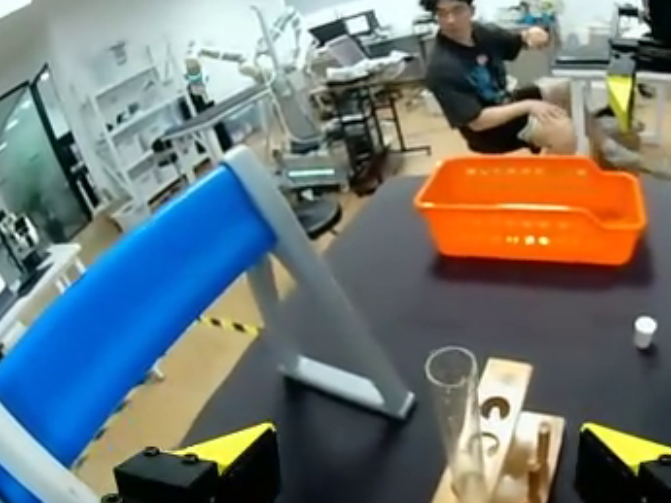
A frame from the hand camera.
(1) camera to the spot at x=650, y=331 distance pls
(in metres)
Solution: Close to 0.309 metres.
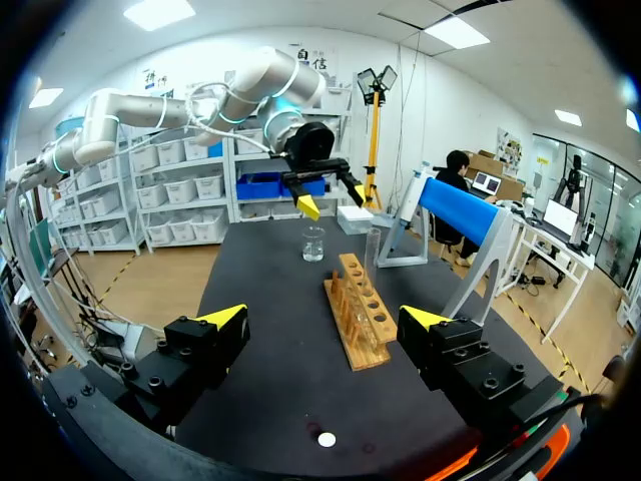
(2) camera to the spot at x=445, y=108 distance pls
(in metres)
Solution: Close to 2.408 metres.
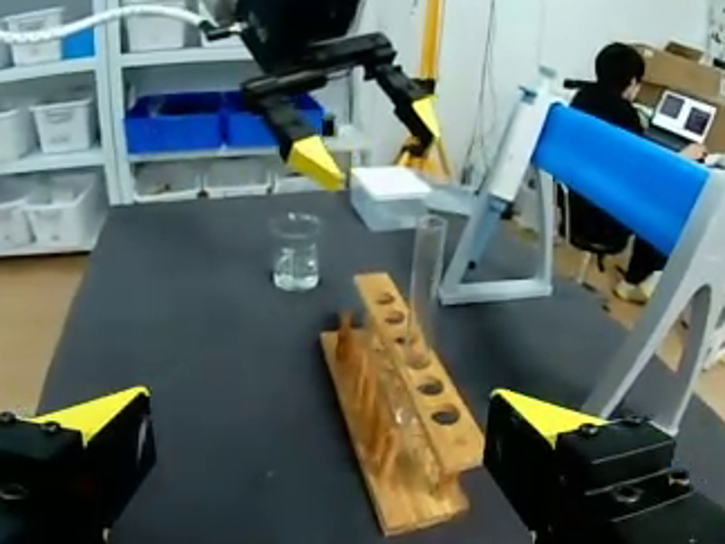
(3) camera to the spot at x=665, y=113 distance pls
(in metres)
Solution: Close to 1.884 metres.
